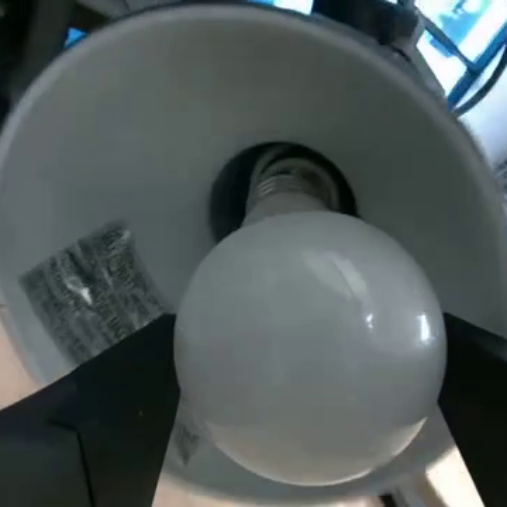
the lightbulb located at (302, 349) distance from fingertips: 31 millimetres
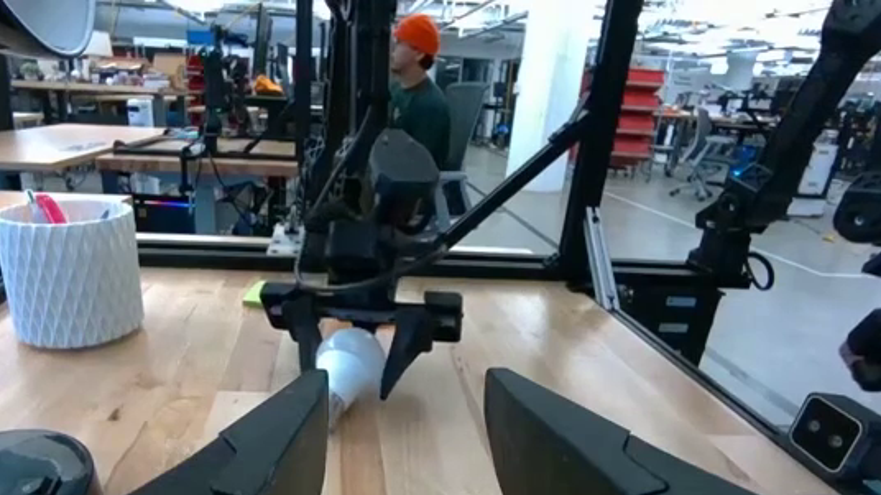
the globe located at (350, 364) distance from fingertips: 313 millimetres
